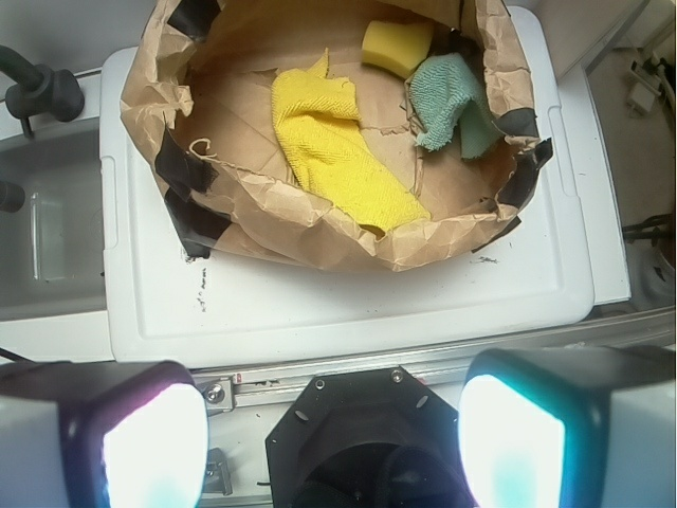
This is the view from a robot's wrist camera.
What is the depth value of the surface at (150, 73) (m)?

0.208 m

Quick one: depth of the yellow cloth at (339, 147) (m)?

0.275 m

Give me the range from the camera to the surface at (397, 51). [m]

0.273 m

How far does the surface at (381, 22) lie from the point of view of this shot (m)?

0.269 m

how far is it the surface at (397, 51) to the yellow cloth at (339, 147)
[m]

0.092 m

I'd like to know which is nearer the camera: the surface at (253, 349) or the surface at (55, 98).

the surface at (253, 349)

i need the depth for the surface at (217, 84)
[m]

0.308 m

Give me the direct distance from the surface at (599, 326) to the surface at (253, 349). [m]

0.288 m

